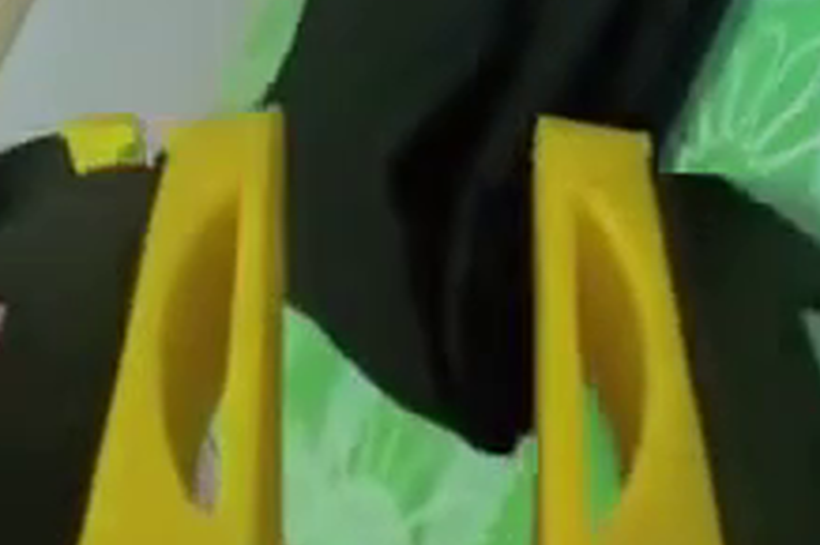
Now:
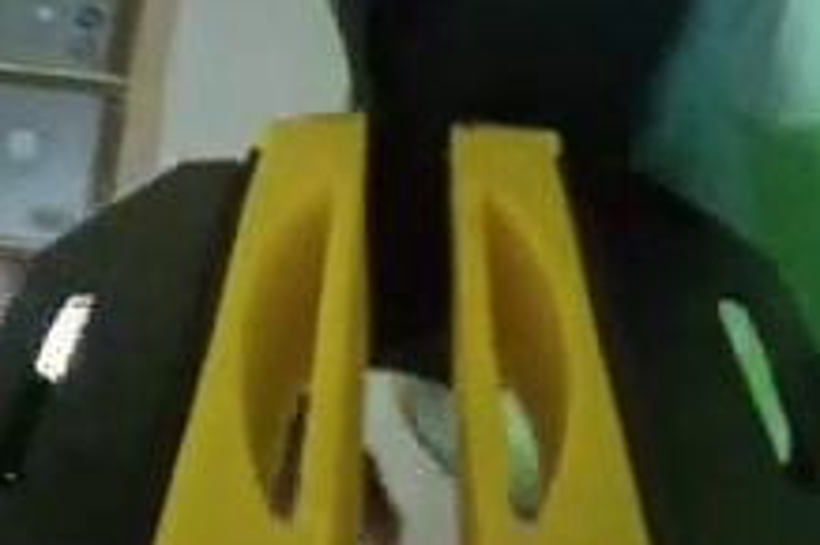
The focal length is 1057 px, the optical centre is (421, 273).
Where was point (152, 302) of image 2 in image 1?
moved
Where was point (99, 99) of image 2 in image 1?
out of view
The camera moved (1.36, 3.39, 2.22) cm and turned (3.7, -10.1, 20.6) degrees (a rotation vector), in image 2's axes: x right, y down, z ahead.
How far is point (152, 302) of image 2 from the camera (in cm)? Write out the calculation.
Match in image 1: it moved, so can't triangulate
Depth by eye ≈ 9.7 cm
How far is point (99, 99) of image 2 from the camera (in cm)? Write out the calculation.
Match in image 1: out of view, so can't triangulate
Depth by eye ≈ 219.6 cm
